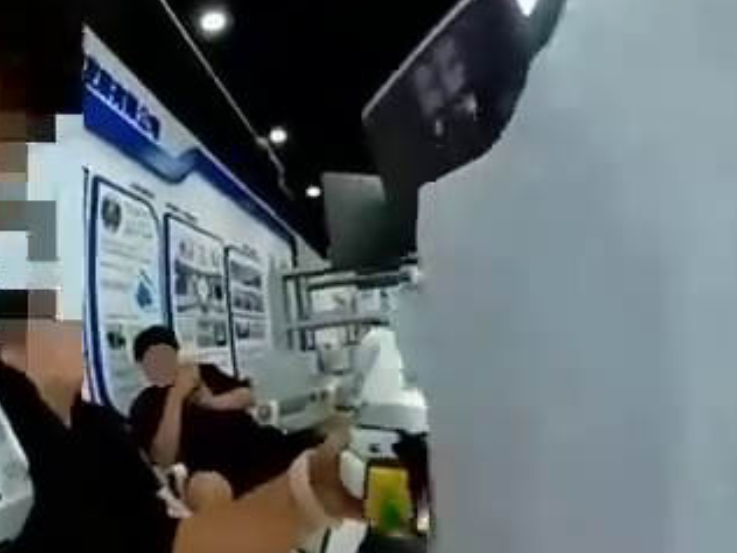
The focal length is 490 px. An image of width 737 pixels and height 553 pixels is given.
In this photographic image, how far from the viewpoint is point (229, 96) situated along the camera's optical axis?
136.19 inches

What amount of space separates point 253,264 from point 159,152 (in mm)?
1938

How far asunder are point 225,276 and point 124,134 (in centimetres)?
166.0

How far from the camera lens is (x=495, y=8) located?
0.717m

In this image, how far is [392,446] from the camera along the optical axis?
0.302 meters

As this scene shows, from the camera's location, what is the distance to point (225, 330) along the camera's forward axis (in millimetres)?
3556

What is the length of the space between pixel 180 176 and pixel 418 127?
2391mm

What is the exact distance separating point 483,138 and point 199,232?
2.806 metres

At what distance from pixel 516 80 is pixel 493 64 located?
6.4 centimetres

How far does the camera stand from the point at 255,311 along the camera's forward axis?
4.395 m

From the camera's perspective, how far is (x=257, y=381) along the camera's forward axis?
13.053ft

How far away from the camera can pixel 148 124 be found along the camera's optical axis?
2.546m

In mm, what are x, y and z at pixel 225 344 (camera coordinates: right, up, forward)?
(-1064, -443, 3500)

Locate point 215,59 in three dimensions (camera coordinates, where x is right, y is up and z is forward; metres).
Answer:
(-1.113, 1.480, 3.035)

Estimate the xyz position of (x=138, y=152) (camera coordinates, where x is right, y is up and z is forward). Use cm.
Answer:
(-127.6, 70.4, 243.1)

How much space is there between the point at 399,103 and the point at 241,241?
3380mm

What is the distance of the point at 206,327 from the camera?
3192 millimetres

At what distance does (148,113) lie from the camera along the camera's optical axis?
100.39 inches
